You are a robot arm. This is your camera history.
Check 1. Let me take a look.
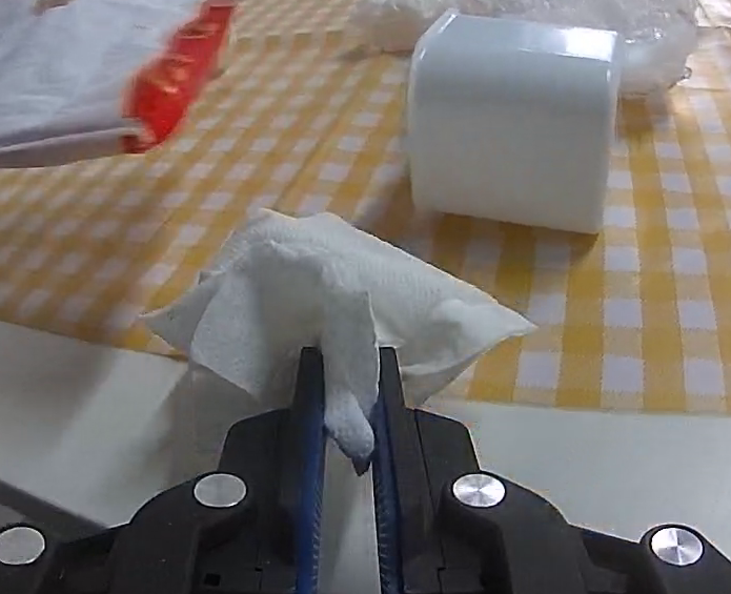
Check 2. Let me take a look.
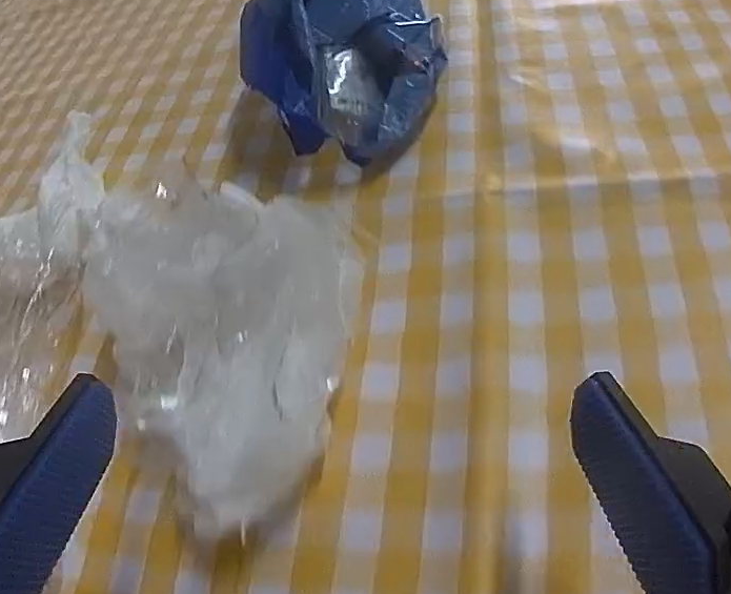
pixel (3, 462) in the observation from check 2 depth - 0.08m
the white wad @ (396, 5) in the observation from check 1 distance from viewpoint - 0.32m
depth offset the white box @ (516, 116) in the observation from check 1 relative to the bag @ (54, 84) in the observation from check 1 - 0.03m
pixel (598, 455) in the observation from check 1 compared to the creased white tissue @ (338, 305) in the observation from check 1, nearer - The creased white tissue @ (338, 305) in the observation from check 1
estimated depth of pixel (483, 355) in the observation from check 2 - 0.18m
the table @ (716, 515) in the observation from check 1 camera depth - 0.12m
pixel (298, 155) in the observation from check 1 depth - 0.27m
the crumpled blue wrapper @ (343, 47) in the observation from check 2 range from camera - 0.23m
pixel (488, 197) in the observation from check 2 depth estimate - 0.22m
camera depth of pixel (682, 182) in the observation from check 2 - 0.20m
